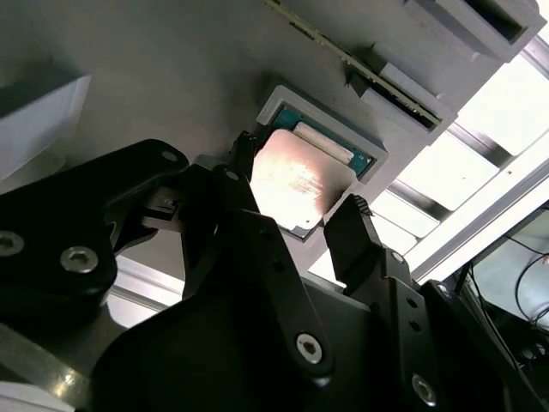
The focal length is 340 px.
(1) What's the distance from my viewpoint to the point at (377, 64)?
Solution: 5 in
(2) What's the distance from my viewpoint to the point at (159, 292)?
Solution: 9 in
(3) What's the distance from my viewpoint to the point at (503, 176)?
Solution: 7 in
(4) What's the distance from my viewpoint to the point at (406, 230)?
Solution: 8 in
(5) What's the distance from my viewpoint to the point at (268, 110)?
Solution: 5 in
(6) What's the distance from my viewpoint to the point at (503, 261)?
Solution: 45 in
